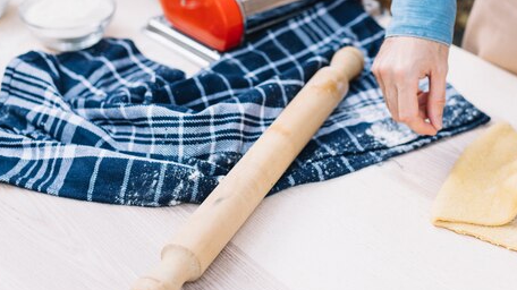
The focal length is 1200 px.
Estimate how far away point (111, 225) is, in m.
1.29
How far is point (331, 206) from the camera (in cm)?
133.5
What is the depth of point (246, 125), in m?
1.42
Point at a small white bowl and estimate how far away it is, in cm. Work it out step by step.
Pixel: (68, 17)
Endpoints: (20, 17), (112, 16)
Span in the image = √((112 − 20)² + (17 − 16)²) = 92 px
Real span ≈ 12.1 cm
Depth = focal length × real span / span in the image = 1200 × 12.1 / 92 = 157.8 cm
